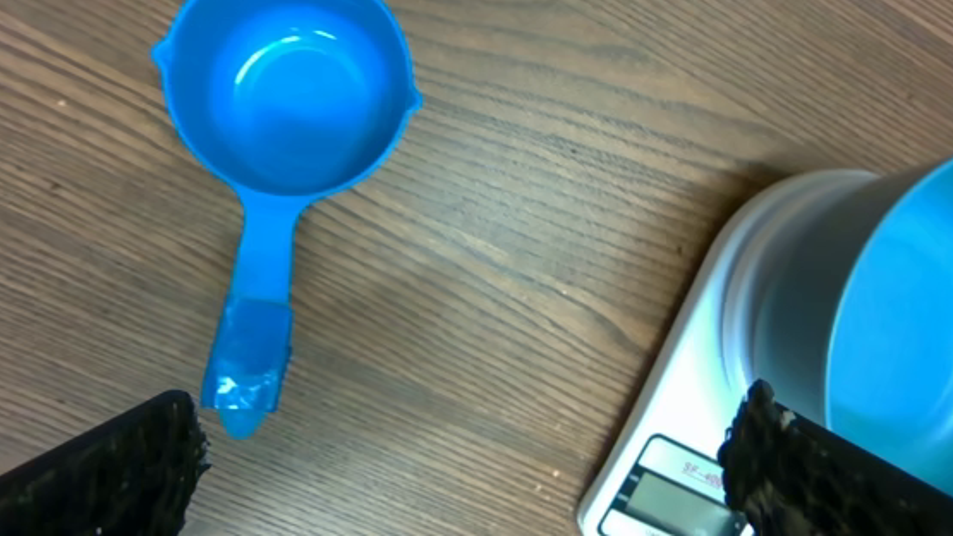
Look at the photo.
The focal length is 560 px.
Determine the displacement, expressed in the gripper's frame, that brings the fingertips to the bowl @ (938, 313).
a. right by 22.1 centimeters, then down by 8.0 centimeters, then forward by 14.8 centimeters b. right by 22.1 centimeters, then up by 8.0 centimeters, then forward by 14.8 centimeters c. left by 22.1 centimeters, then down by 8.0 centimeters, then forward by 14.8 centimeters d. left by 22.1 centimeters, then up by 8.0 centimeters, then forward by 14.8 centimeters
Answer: a
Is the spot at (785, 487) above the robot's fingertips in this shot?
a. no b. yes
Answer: a
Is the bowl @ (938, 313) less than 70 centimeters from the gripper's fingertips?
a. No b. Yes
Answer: b
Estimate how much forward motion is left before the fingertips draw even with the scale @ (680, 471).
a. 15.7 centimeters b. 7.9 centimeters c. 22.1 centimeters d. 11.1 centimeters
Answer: d
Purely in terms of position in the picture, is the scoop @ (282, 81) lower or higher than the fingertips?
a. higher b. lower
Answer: a
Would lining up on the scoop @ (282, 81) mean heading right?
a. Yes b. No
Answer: b
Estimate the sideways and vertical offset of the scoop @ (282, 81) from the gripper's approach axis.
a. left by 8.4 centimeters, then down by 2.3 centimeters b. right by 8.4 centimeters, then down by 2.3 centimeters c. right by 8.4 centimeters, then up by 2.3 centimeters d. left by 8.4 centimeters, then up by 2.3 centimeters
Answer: d
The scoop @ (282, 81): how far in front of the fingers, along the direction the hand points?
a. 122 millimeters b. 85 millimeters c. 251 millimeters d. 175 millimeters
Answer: d
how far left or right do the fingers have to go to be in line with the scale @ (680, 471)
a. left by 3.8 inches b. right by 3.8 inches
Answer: b
